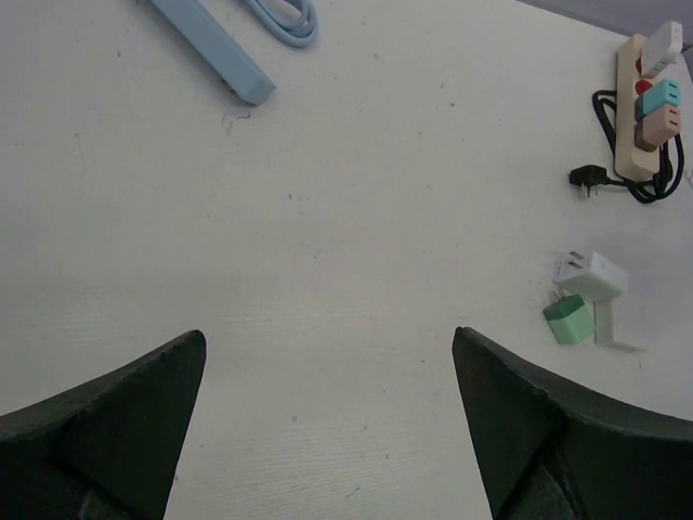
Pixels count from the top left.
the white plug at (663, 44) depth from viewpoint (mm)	583
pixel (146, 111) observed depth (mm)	375
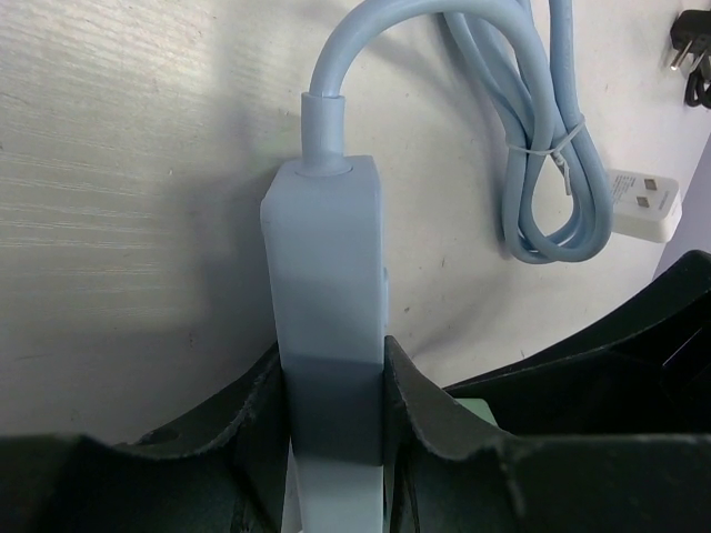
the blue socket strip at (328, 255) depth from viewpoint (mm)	100
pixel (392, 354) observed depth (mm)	122
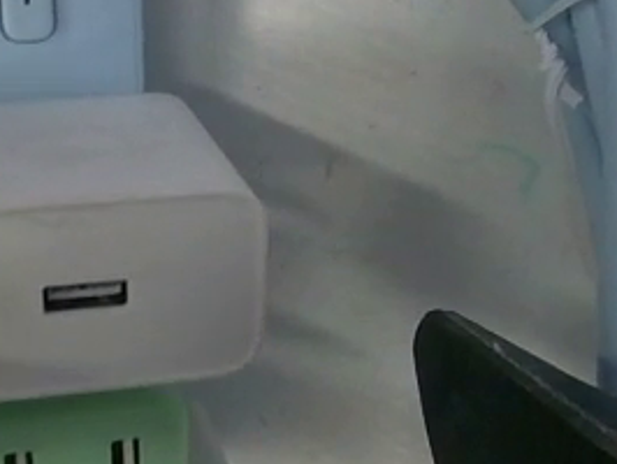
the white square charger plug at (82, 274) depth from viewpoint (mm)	127
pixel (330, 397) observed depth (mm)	215
